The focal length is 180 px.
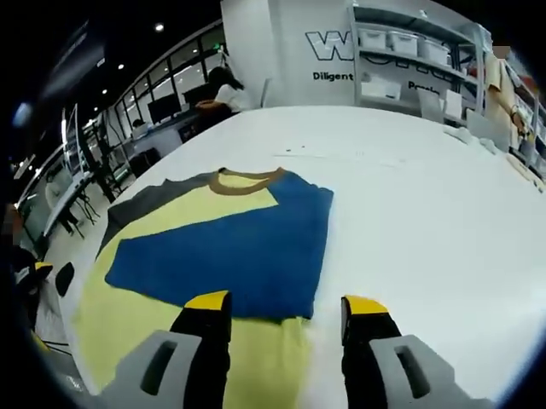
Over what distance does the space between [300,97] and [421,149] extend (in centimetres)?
231.3

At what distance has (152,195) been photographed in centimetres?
31.3

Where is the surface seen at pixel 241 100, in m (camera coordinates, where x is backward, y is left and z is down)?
(-1.628, 0.441, -1.206)

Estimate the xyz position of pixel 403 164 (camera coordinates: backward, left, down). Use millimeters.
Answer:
(-276, -225, -93)

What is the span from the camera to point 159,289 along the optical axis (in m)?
0.150

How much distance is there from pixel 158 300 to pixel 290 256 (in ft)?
0.497

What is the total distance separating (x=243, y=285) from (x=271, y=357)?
7.0cm

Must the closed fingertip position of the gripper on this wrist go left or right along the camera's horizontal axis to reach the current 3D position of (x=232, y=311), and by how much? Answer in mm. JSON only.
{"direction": "left", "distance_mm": 54}

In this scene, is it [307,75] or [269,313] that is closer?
[269,313]

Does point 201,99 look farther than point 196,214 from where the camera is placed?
Yes

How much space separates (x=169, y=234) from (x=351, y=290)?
0.762 ft

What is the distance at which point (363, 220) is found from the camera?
0.193m

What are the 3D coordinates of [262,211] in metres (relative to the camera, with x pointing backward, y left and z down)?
(-0.220, 0.025, -0.002)

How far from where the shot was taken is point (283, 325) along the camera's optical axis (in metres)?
0.119

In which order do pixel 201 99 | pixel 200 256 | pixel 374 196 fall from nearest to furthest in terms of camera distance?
pixel 200 256 < pixel 374 196 < pixel 201 99

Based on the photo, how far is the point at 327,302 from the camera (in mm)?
132

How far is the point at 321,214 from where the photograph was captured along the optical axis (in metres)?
0.202

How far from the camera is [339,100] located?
1.986m

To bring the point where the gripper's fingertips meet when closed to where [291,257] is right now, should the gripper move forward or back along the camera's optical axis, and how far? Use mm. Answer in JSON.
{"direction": "forward", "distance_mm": 38}

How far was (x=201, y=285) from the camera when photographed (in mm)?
152

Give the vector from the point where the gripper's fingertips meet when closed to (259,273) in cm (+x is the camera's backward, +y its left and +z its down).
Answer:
(-3.0, 3.2, -0.1)

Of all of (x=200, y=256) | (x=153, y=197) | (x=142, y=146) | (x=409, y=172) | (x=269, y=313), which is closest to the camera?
(x=269, y=313)

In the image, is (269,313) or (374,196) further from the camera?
(374,196)

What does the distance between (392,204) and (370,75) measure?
2102mm

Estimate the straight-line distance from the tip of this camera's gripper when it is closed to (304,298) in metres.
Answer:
0.016

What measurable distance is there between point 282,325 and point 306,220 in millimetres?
115

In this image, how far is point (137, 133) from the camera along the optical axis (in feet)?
6.810
